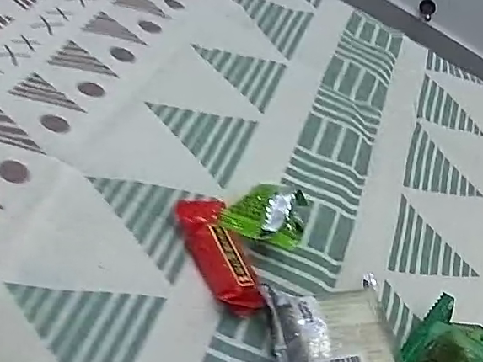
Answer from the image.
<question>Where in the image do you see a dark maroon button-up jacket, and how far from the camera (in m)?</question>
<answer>Not in this picture</answer>
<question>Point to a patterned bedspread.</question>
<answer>(119, 24)</answer>
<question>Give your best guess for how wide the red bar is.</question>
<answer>0.027 m</answer>
